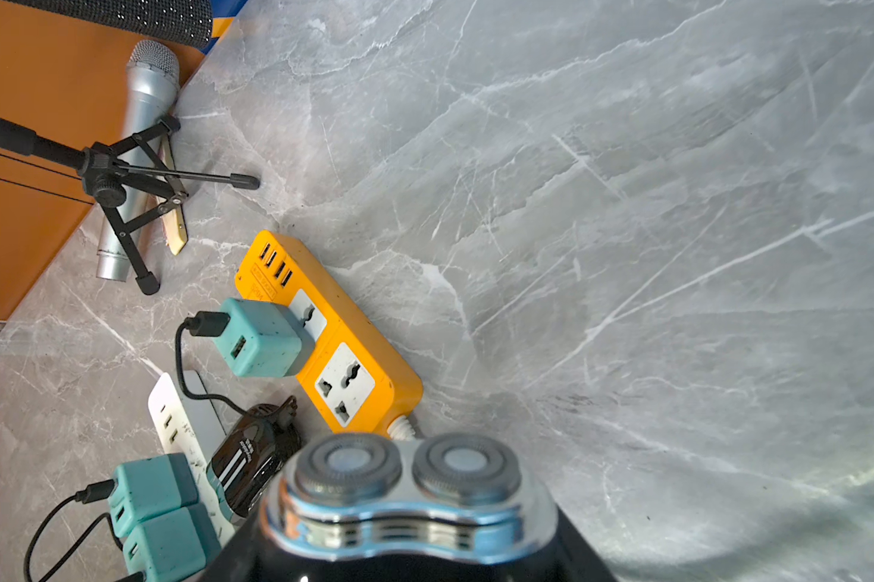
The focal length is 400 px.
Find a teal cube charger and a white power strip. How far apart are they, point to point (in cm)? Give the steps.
Teal cube charger: pixel (156, 487), depth: about 27.9 cm
White power strip: pixel (188, 425), depth: about 31.5 cm
Difference across the image: about 2.9 cm
Depth difference = 31.5 - 27.9 = 3.6 cm
Straight-line distance = sqrt(difference across the image^2 + depth difference^2) = sqrt(2.9^2 + 3.6^2) = 4.6 cm
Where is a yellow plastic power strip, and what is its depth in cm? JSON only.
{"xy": [362, 385], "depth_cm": 22.6}
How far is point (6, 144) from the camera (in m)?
0.28
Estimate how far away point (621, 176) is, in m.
0.20
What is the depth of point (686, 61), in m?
0.19
